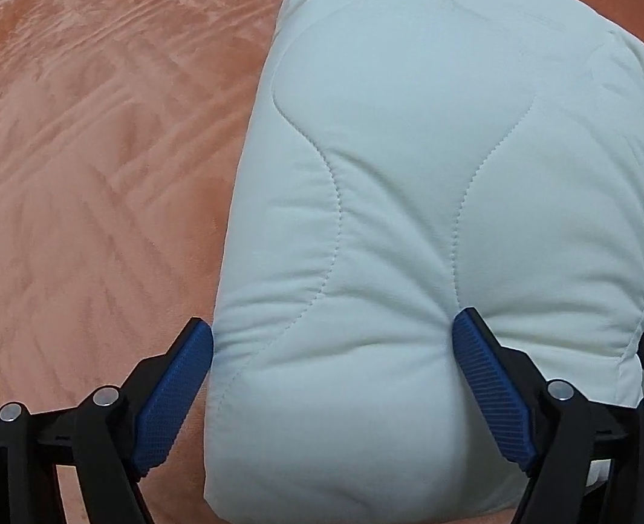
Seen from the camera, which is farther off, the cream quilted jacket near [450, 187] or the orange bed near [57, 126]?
The orange bed
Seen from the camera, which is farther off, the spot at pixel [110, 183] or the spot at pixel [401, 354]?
The spot at pixel [110, 183]
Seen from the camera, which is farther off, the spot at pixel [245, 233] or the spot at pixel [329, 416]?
The spot at pixel [245, 233]
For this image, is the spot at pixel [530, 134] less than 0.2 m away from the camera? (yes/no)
Yes
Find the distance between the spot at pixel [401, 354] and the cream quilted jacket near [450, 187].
~0.06 m
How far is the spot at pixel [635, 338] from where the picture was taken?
~0.11 m
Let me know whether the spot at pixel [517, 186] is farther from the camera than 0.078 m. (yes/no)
Yes
